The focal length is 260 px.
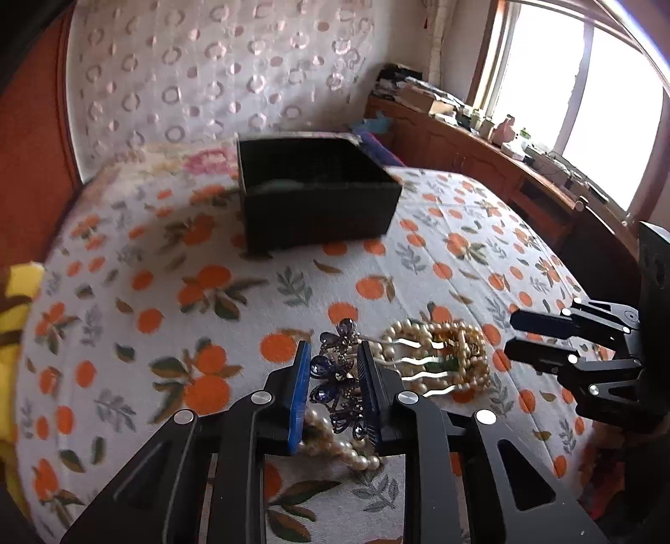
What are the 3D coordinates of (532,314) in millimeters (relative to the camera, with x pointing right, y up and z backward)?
(148, -22, -150)

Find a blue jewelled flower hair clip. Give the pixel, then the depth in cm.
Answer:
(337, 379), 12.5 cm

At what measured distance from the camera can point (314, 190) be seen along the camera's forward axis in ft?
0.568

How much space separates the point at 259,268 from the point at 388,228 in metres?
0.122

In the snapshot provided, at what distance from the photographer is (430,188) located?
0.344 metres

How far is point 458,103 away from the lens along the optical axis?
1371mm

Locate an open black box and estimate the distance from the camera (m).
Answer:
(314,188), 0.173 m

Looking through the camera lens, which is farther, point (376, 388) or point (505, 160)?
point (505, 160)

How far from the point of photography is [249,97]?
4.876 ft

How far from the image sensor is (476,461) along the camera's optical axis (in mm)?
51

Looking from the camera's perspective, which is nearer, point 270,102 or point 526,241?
point 526,241

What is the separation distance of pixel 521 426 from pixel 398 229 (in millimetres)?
216

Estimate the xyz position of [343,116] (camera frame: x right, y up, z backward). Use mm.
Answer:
(72, 1443, -1876)

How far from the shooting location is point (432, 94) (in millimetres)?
1284

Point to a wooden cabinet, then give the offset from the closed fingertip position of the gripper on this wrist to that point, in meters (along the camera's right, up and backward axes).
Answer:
[503,168], offset (0.898, 0.659, -0.925)

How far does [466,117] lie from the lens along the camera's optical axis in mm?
1401

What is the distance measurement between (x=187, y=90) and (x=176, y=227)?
1.900 metres

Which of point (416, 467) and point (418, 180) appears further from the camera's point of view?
point (418, 180)

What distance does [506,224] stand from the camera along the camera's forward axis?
0.329 metres

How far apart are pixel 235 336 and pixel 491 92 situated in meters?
2.293
